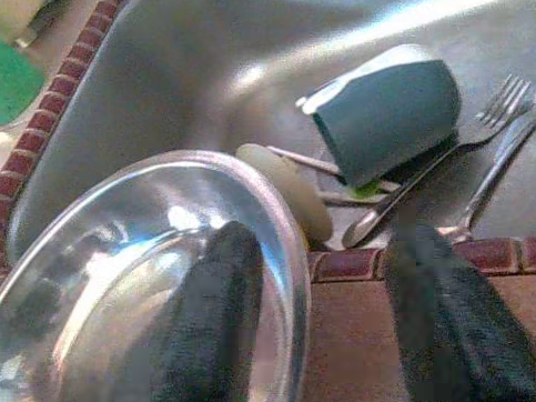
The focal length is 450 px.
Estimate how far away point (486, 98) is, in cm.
32.6
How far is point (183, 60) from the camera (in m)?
0.436
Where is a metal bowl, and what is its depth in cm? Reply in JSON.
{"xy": [93, 281], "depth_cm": 19.3}
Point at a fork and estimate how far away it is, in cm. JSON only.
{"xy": [499, 109], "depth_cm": 31.6}
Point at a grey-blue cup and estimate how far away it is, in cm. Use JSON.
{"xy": [386, 111], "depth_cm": 28.7}
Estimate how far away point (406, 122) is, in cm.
29.0
